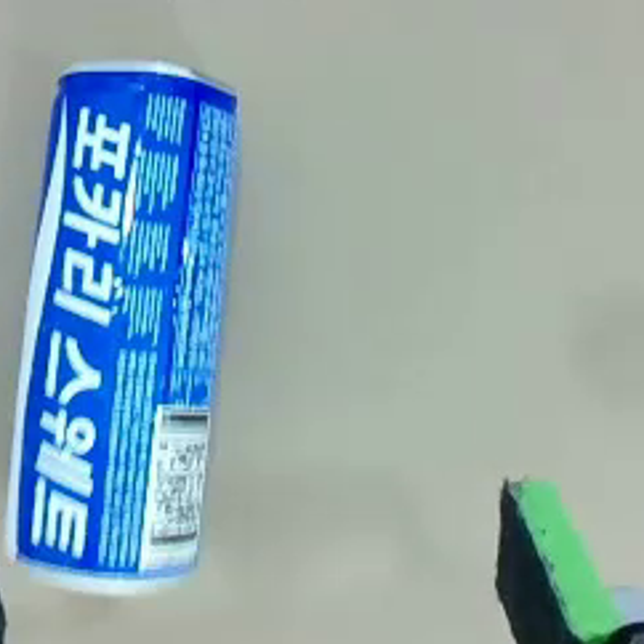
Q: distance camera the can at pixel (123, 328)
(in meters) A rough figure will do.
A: 0.23 meters.
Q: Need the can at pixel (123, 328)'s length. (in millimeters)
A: 129 millimeters.
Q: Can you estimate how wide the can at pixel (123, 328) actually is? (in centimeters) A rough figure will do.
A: 5 centimeters.
